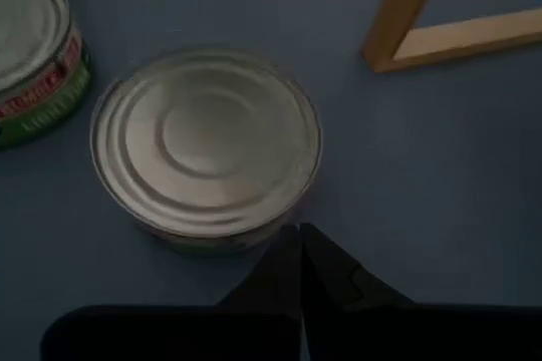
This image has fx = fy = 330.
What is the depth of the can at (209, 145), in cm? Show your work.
Real size ≈ 7.7 cm
Opposite edges: (129, 76), (290, 214)
Size in pixels = sqrt((290 - 129)^2 + (214 - 76)^2) = 212 px
Depth = focal length * real size / size in pixels = 330 * 7.7 / 212 = 12.0 cm
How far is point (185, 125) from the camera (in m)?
0.12
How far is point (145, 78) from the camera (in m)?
0.12
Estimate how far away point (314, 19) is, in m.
0.21
